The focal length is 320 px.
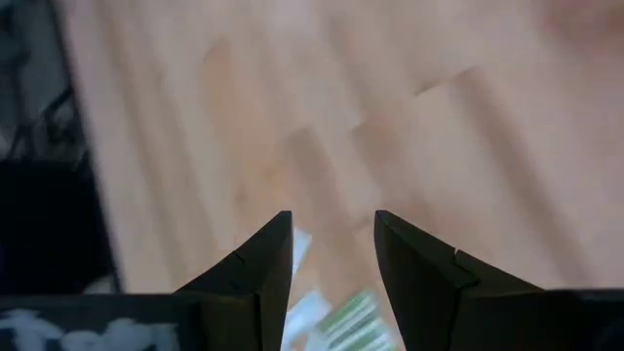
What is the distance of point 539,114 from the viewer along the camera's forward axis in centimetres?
20.7

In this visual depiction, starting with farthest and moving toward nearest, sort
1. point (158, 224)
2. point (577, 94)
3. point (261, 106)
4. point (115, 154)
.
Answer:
1. point (115, 154)
2. point (158, 224)
3. point (261, 106)
4. point (577, 94)

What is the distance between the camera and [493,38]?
0.722 ft

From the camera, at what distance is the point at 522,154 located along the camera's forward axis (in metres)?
0.209

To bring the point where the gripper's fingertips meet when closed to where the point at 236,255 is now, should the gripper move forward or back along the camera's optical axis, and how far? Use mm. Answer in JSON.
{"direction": "back", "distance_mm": 37}

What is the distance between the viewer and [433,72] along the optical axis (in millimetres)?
235

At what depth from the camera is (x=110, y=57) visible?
385 millimetres

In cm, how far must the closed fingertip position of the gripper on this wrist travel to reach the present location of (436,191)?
14.5

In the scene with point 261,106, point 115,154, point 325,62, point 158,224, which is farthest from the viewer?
point 115,154

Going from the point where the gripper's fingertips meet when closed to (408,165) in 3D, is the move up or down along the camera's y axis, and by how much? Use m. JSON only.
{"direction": "up", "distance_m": 0.027}

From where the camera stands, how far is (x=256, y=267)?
66 mm

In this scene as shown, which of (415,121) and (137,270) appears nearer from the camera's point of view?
(415,121)

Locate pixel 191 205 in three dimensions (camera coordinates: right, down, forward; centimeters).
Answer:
(-12.0, 2.9, 31.9)

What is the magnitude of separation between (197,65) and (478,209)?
0.292 metres

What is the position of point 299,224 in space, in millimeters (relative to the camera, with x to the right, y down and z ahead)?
(-9, 41, 270)

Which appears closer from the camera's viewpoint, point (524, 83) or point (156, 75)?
point (524, 83)

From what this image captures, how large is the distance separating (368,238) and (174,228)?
202 mm

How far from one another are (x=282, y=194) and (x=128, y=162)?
0.667 ft

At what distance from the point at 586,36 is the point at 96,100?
48.3 centimetres

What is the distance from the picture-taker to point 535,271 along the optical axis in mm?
202

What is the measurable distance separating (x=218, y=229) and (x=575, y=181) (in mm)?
280

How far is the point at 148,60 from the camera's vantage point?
1.173 ft

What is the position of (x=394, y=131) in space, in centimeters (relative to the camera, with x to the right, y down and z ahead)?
(6.4, -3.5, 24.4)

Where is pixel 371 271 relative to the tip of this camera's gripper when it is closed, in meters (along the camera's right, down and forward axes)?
(0.037, 0.055, 0.135)

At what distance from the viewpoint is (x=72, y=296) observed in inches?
1.38

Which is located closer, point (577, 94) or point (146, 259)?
point (577, 94)
